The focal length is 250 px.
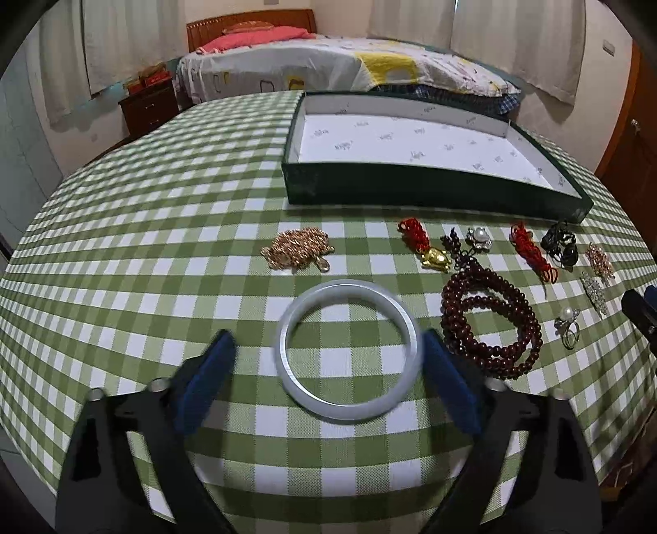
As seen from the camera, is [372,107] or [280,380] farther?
[372,107]

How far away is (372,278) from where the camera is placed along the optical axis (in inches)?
5.53

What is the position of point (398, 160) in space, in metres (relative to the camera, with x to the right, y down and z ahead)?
(0.067, -0.100, 0.221)

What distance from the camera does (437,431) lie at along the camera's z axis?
0.09m

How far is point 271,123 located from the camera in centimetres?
28.4

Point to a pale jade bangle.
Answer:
[287, 377]

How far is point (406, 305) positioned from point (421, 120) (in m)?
0.30

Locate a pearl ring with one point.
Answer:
(569, 325)

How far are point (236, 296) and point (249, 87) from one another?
981 millimetres

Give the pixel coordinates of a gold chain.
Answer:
[297, 248]

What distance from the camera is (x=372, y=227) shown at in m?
0.17

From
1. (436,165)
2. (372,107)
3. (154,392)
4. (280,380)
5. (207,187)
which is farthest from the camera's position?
(372,107)

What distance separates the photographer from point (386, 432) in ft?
0.30

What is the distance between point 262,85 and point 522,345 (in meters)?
0.96

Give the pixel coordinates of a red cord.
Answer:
[532, 251]

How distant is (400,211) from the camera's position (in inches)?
6.92

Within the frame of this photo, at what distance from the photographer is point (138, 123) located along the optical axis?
1299mm

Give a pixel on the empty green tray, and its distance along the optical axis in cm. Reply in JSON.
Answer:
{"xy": [410, 193], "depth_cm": 16.9}

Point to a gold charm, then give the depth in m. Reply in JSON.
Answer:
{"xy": [435, 258], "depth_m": 0.143}

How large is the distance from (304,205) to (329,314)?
0.286 feet

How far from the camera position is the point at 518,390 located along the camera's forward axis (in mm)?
95

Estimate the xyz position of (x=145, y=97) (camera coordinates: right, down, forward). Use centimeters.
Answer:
(-136.6, -124.8, 119.2)

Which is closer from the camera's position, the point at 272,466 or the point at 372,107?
the point at 272,466
